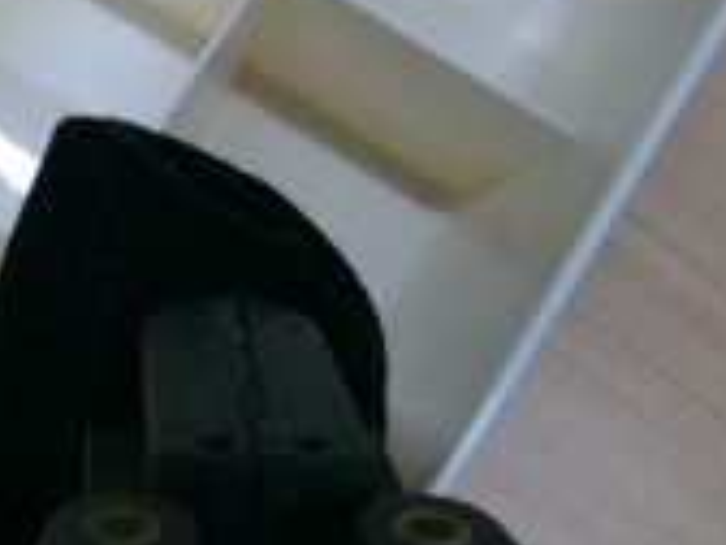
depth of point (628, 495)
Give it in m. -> 0.210 meters
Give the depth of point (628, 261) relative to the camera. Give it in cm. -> 21.7 centimeters
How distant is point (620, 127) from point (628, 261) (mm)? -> 76 millimeters
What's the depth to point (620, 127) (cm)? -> 14.6 centimeters
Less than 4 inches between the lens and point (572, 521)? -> no
